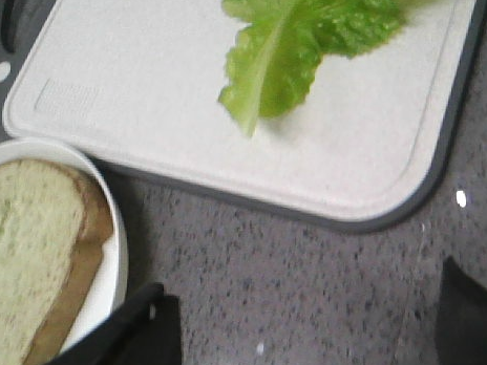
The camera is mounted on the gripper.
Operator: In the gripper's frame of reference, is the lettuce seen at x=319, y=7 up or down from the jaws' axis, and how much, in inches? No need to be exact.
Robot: up by 2 in
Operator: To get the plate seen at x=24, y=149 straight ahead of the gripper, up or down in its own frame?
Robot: down
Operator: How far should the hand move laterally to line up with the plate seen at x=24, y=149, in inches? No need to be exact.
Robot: left by 7 in
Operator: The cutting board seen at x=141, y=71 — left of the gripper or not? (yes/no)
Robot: yes
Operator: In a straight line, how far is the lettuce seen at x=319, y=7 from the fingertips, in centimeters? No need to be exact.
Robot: 21 cm
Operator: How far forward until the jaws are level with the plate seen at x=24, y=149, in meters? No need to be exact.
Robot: 0.21 m
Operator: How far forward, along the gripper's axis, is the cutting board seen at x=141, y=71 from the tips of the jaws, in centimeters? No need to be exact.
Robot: 24 cm
